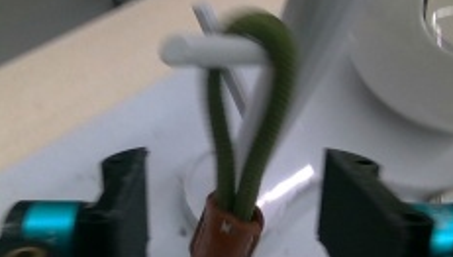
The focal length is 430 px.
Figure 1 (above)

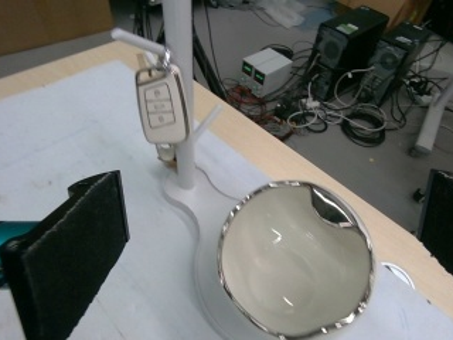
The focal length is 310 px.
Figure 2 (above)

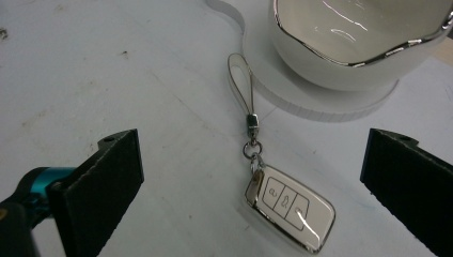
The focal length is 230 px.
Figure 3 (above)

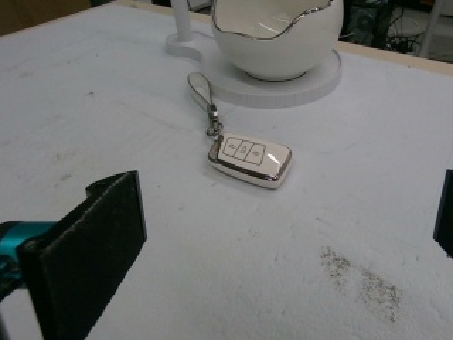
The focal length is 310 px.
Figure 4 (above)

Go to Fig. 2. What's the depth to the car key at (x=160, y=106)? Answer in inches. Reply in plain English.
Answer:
10 in from the camera.
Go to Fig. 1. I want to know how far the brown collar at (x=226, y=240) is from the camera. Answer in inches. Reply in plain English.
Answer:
Close to 5 in.
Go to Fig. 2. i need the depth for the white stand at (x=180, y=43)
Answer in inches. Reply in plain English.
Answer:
9 in or so.
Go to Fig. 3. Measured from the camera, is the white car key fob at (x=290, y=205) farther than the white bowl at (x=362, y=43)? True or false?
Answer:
False.
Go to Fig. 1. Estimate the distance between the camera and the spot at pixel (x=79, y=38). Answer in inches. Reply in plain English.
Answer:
It's roughly 12 in from the lens.
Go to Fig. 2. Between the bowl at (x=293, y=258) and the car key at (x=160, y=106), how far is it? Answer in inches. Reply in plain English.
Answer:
Looks like 8 in.
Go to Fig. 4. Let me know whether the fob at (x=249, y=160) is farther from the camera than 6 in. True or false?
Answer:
True.
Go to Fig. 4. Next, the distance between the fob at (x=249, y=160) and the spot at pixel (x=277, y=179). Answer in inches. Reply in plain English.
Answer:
They're about 1 in apart.
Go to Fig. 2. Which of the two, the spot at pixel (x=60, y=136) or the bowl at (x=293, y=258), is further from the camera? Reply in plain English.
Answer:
That's the spot at pixel (x=60, y=136).
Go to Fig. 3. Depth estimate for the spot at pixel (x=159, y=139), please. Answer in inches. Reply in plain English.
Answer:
8 in.
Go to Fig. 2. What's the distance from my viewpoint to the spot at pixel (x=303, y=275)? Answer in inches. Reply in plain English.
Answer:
That's 12 in.
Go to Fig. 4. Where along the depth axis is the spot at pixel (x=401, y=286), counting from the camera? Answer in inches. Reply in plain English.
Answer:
About 7 in.
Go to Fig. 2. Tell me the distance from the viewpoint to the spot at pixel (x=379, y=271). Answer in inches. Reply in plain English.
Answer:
13 in or so.
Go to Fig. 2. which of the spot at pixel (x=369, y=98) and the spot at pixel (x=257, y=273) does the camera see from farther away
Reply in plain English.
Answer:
I'd go with the spot at pixel (x=369, y=98).
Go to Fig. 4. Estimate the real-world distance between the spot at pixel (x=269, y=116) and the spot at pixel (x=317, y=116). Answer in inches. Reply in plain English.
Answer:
2 in
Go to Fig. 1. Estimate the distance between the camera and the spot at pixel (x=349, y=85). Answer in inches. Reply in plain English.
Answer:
Depth: 11 in.
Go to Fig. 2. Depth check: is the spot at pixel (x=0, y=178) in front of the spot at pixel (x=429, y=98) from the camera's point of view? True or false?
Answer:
True.
